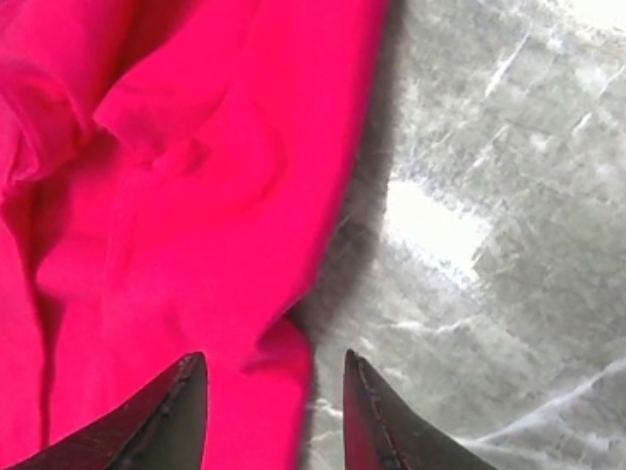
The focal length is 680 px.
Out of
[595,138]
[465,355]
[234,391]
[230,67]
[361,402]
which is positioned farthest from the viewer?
[234,391]

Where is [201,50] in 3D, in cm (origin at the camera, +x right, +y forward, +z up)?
(-3.5, 21.7, 5.8)

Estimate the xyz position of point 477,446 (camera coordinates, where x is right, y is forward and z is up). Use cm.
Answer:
(4.8, 19.4, -6.2)

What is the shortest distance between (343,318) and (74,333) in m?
0.146

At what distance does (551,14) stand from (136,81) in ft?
0.429

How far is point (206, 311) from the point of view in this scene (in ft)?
0.714

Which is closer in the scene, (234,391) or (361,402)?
(361,402)

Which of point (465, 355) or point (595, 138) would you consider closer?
point (595, 138)

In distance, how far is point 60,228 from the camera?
28.7 cm

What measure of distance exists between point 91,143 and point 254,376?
0.115 m

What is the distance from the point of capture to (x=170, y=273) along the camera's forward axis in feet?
0.741

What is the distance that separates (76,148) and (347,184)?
0.118 meters

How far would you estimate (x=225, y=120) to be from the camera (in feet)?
0.708

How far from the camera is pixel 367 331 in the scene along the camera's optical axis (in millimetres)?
211

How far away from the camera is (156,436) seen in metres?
0.097

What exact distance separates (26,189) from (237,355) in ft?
0.430

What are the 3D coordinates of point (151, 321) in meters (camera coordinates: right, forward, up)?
(-0.058, 0.238, -0.031)

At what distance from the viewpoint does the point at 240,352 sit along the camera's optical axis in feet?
0.692

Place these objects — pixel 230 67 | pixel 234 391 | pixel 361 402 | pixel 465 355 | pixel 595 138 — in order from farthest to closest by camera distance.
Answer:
1. pixel 234 391
2. pixel 230 67
3. pixel 465 355
4. pixel 595 138
5. pixel 361 402

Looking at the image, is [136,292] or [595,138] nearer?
[595,138]

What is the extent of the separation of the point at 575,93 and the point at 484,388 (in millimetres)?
83

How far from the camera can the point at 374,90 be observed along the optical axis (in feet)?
0.651

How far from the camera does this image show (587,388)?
0.173 metres
